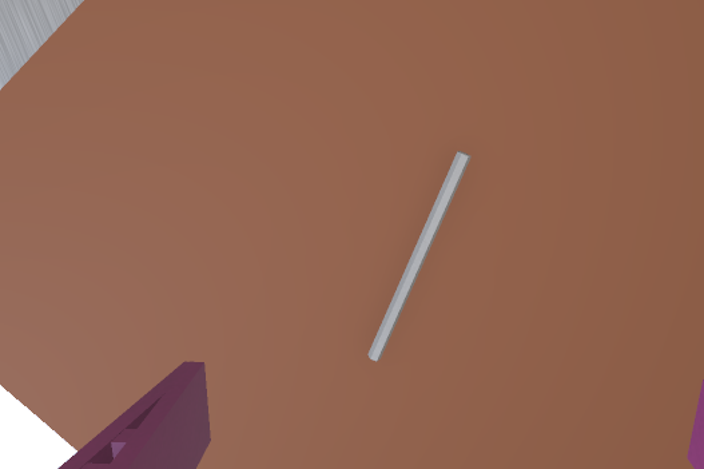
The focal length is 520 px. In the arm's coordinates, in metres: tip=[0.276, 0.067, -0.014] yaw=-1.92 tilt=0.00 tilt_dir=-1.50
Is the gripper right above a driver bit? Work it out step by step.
Driver bit: at (420, 254)
Spot straight below the gripper: (433, 276)
Error right in the image: about -0.004 m
Error up in the image: about 0.009 m
Image right, in the arm's axes = (cos(yaw), sin(yaw)) = (cos(-1.92), sin(-1.92)) = (-0.342, -0.940)
Image up, in the arm's axes = (-sin(yaw), cos(yaw)) = (0.940, -0.342)
Move = error right * image right + error up * image up = -0.004 * (-0.342, -0.940) + 0.009 * (0.940, -0.342) = (0.010, 0.001) m
Target = tip + move = (0.276, 0.067) + (0.010, 0.001) = (0.286, 0.068) m
Length of the move = sqrt(0.010^2 + 0.001^2) = 0.010 m
Lined up (within 0.02 m)? 0.010 < 0.02, so yes
